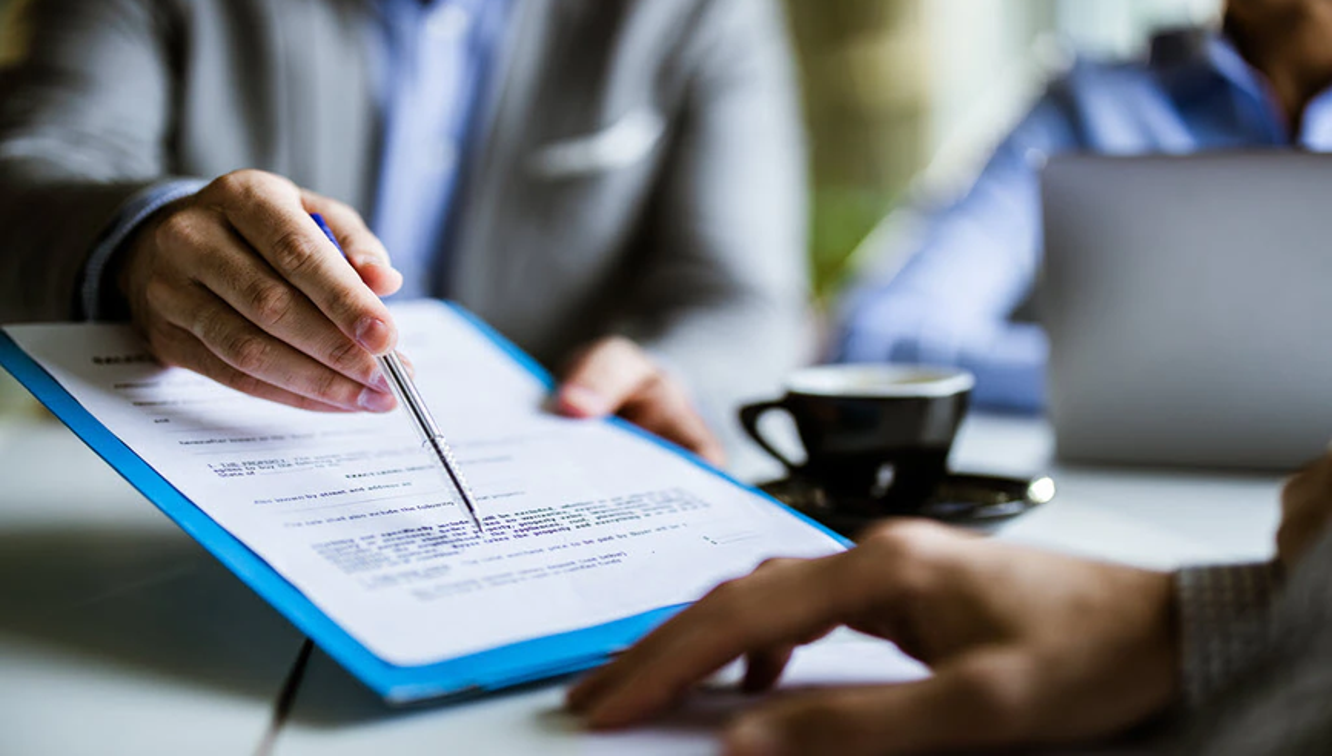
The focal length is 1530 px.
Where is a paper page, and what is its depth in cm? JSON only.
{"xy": [406, 512], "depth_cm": 55.3}
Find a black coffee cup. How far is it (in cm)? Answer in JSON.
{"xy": [870, 429], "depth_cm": 66.8}
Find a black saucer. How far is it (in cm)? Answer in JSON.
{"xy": [941, 504], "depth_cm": 65.8}
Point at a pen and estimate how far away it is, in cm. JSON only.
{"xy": [415, 406], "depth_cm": 56.5}
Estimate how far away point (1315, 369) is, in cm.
72.3
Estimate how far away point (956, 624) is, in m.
0.438
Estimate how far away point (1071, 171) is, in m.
0.759
